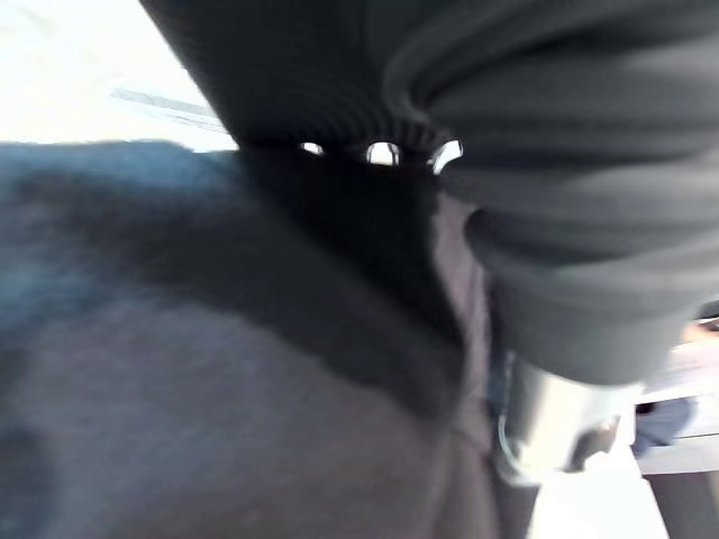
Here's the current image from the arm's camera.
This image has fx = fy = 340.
What distance separates the surface at (645,153) from the camera (inches)? Round it. Just the number. Answer: 3
Of the surface at (683,327) and the surface at (563,33), which lies nearer to the camera? Answer: surface at (563,33)
What depth would a depth sensor at the camera report for the surface at (602,233) (inches)? Round it. Just the number. Answer: 4
How far from the surface at (588,153) is the surface at (563,33) (inches)? Round it. Just the number. Answer: 1
What's the as-the-crow-flies distance from the surface at (683,327) to the surface at (602,233) (inches)? Round it. Just the number. Answer: 2
Depth of the surface at (512,49) from the viewer (inches)? Round it. Just the number. Answer: 3
